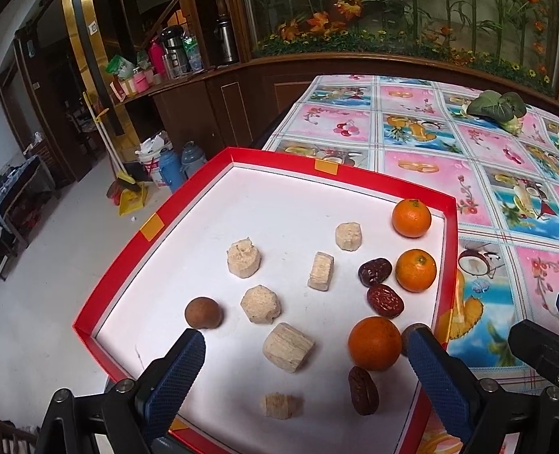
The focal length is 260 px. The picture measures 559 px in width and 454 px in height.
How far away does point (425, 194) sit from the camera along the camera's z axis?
22.8 cm

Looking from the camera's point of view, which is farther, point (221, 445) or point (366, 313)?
point (366, 313)

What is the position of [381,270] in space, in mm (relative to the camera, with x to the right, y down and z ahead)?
(74, 31, 180)

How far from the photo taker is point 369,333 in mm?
135

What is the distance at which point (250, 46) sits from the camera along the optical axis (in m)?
1.21

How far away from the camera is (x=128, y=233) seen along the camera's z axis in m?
1.57

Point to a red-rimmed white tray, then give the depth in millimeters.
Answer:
[260,154], 300 millimeters

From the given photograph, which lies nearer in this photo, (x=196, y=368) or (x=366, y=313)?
(x=196, y=368)

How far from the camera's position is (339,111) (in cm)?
43.9

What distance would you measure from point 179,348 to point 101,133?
1.94m

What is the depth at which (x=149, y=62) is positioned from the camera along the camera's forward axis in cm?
146.3

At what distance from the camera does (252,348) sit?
166 millimetres

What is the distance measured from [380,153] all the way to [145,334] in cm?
33.9

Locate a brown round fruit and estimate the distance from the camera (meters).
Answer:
(204, 313), 0.170 meters

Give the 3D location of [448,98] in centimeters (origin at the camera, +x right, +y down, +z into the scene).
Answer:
(36.1, -30.1, 44.7)

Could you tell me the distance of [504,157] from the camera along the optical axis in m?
0.30

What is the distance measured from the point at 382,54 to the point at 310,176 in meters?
1.17

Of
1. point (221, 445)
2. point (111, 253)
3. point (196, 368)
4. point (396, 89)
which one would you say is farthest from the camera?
point (111, 253)

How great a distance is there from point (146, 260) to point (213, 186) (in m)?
0.12
